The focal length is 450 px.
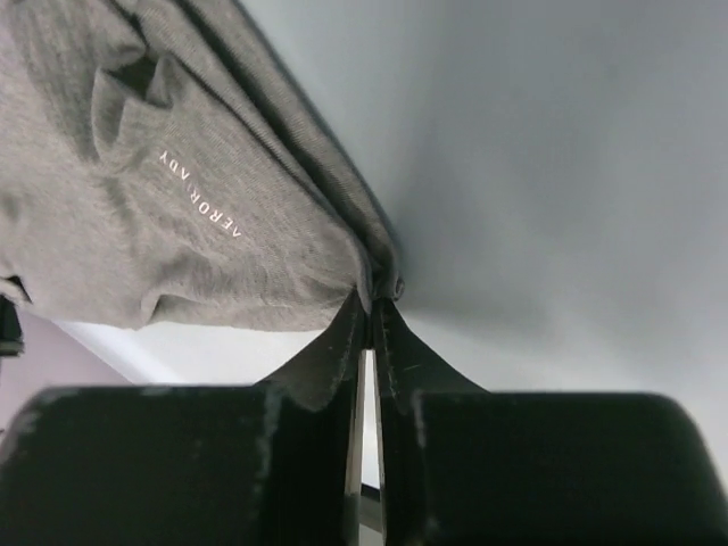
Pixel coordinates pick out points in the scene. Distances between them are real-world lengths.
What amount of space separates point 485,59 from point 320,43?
43 millimetres

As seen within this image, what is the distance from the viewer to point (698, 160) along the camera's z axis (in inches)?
3.61

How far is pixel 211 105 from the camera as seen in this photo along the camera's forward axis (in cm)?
14.8

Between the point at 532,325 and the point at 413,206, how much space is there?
54 millimetres

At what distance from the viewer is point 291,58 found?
124 mm

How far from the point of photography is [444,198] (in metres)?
0.128

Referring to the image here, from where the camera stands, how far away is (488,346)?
0.159 meters

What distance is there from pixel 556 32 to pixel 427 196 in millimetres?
52

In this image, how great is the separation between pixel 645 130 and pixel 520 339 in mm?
76

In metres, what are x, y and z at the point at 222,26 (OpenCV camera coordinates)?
(-0.037, -0.072, 0.132)

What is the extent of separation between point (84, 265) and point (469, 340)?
0.739 feet

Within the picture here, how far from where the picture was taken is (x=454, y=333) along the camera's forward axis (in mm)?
163

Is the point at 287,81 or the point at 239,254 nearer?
the point at 287,81

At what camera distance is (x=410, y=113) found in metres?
0.116

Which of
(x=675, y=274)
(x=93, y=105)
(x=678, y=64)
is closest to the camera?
(x=678, y=64)

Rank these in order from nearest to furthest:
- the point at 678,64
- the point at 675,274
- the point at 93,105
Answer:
the point at 678,64, the point at 675,274, the point at 93,105

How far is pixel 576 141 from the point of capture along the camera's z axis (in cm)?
10.1

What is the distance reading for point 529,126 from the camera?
10.4 cm

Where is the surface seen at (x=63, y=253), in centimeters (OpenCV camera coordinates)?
(-16.8, -1.3, 27.0)

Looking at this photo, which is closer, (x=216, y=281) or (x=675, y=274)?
(x=675, y=274)

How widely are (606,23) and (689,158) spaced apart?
0.108 feet

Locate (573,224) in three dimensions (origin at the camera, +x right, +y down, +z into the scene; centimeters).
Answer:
(5.7, -1.3, 11.4)

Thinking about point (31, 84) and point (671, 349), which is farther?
point (31, 84)
